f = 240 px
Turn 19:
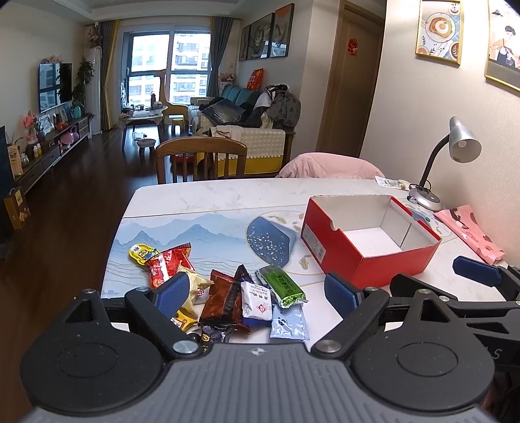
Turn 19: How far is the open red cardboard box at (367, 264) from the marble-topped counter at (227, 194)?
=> Just about 46 centimeters.
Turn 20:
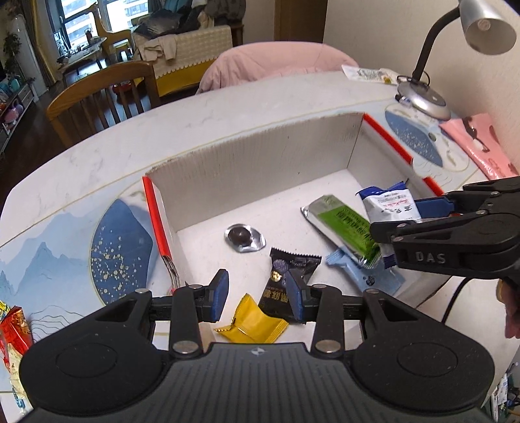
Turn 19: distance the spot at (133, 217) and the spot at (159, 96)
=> They're about 446 centimeters apart.
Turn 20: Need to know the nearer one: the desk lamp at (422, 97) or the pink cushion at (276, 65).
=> The desk lamp sits closer.
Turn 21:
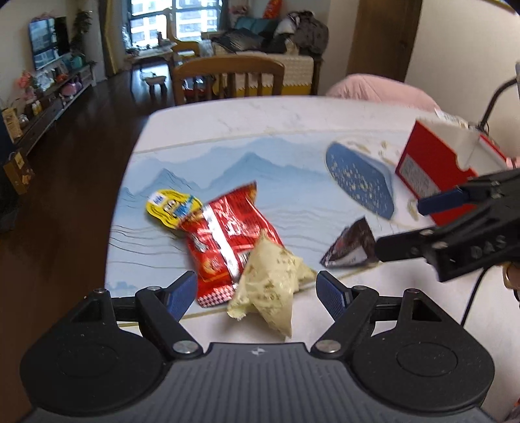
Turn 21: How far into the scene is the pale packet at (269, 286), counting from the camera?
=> 18 centimeters, roughly.
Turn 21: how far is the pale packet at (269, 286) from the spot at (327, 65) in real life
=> Best guess: 231 centimeters.
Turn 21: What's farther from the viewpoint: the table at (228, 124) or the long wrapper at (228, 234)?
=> That would be the table.
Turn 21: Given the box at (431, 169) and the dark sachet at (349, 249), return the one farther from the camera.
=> The box is more distant.
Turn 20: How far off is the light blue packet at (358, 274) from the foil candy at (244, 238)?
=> Just about 14 centimeters.
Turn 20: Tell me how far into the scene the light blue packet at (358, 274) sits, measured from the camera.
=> 25 centimeters.
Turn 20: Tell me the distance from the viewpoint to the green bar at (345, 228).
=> The camera is 26 centimeters from the green bar at (345, 228).
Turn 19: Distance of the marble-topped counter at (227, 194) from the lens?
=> Depth: 72 centimeters.
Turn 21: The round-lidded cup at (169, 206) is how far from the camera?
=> Roughly 28 centimeters from the viewpoint.
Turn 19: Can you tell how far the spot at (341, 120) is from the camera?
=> Maybe 245 centimeters.
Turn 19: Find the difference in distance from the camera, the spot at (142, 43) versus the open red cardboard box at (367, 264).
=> 311 centimeters more distance.
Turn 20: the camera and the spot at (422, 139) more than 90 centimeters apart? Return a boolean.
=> False
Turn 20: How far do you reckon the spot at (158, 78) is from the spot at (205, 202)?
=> Looks like 172 centimeters.
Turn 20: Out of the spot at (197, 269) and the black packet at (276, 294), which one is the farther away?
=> The spot at (197, 269) lies farther out.
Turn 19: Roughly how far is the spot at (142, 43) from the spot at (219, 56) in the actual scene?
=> Roughly 162 centimeters in a straight line.
